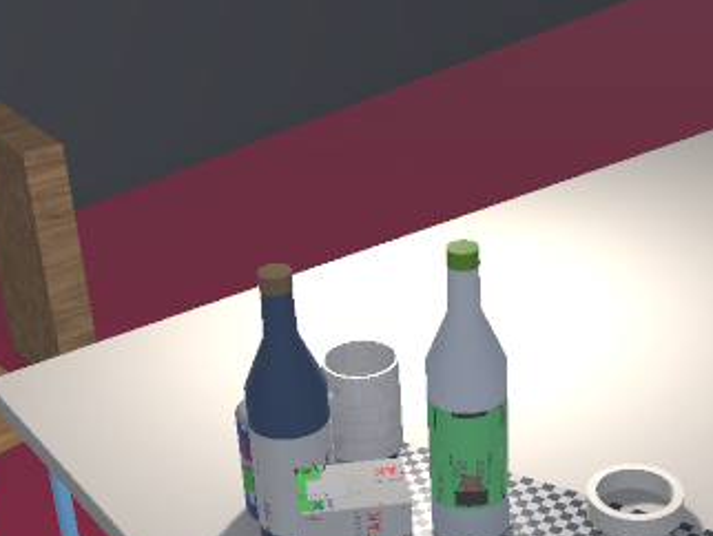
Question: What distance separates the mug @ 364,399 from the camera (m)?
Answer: 1.5 m.

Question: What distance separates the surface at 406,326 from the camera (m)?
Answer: 1.8 m.

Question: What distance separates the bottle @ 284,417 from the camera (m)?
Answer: 1.3 m.

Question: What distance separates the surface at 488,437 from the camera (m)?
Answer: 1.3 m.

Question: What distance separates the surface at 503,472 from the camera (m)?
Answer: 1.3 m.

